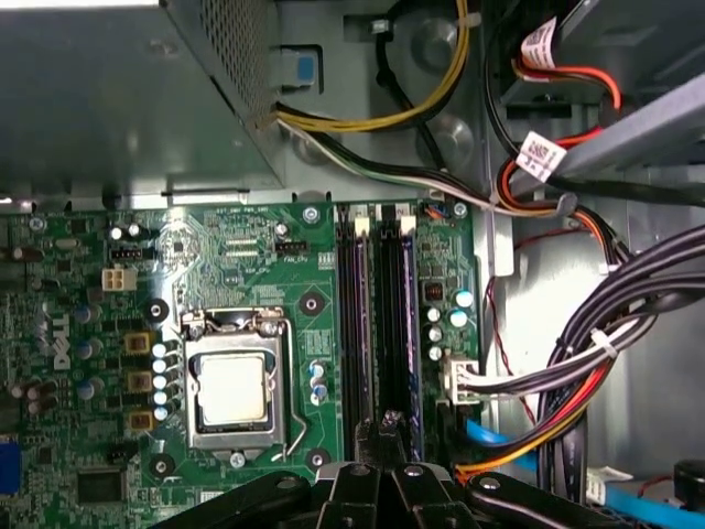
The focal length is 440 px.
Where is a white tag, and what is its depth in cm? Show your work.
Pixel: (540, 159)
Edges: (522, 145), (555, 167)
Size in pixels = sqrt((555 - 522)**2 + (167 - 145)**2) = 40 px
Physical size ~ 1.3 cm
Distance = focal length * physical size / size in pixels = 440 * 1.3 / 40 = 14.3 cm
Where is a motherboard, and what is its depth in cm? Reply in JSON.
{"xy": [194, 349], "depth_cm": 20.5}
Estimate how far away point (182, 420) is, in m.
0.208
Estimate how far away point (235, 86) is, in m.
0.123
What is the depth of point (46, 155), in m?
0.152
